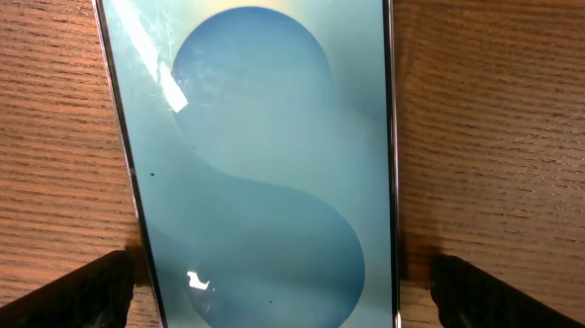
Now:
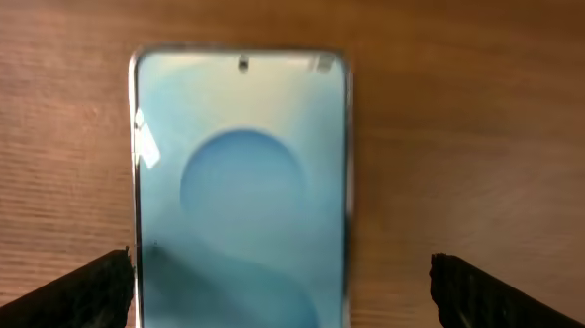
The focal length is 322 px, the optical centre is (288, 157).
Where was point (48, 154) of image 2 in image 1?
[70, 25]
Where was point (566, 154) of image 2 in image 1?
out of view
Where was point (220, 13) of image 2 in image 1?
out of view
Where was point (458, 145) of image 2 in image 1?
out of view
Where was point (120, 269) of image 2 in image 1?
on the gripper
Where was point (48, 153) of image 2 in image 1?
[70, 24]
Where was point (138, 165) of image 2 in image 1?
moved
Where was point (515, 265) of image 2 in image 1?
out of view
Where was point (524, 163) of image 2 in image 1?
out of view
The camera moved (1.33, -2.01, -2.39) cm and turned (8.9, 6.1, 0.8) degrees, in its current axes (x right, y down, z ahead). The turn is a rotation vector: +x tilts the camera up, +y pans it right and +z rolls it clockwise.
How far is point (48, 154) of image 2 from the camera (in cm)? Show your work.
In image 1: (70, 25)
Lens distortion: small
Corrected for the turn = (70, 25) rotated by (-8.9, -6.1, -0.8) degrees = (28, 76)
Disparity in y = 76 - 154 = -78 px
Pixels from centre = 76 - 157 = -81 px
Depth = (focal length · move down - pixels from centre · move ahead) / disparity = (322 · (-2.01) - (-81) · (-2.39)) / (-78) = (-647.22 - 193.59) / (-78) = -840.81 / (-78) = 10.8 cm
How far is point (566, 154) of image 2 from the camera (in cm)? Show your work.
In image 1: out of view, so can't triangulate
Depth by eye ≈ 12.6 cm
